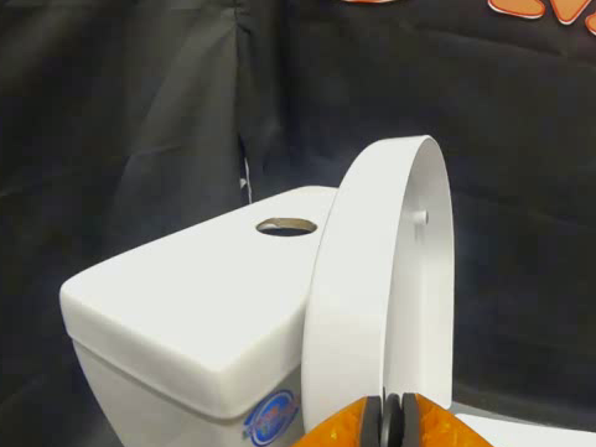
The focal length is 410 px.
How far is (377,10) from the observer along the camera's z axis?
2.921ft

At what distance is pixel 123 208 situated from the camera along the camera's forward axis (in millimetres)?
974

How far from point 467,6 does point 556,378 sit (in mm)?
1176

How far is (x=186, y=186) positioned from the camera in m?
1.069

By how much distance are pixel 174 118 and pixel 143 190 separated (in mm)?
224

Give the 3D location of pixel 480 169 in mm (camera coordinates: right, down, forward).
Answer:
(423, -153, 881)

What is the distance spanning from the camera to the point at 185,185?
106.6 cm

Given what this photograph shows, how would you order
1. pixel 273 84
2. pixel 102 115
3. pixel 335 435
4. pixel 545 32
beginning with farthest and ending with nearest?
pixel 273 84, pixel 102 115, pixel 545 32, pixel 335 435

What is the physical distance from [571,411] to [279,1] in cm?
165.1

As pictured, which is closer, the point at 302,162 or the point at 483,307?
the point at 483,307

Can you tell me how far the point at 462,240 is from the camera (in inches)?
37.39

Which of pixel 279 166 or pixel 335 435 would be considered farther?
pixel 279 166

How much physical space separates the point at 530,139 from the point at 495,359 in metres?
0.702

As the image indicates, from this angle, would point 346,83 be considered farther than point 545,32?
Yes

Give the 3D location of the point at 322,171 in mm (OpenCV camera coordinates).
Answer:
(65, -163, 1103)

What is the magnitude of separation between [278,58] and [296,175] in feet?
1.291

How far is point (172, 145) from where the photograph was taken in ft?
3.357

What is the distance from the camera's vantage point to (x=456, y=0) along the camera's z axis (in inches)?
30.86

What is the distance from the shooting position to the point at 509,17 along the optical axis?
2.413 ft

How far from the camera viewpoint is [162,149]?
3.311ft

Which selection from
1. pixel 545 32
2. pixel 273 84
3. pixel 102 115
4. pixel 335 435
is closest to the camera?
pixel 335 435

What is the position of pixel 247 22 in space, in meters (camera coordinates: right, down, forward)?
(-0.179, -0.656, 1.038)

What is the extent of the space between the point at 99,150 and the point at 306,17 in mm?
663
